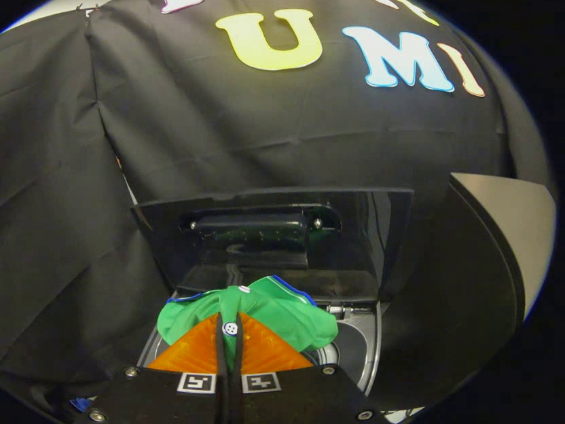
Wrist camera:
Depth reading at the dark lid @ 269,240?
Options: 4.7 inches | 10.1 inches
10.1 inches

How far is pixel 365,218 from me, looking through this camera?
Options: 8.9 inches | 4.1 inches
8.9 inches

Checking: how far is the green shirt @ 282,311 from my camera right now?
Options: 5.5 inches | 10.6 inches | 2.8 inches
5.5 inches

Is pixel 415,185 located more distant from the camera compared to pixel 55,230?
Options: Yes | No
Yes

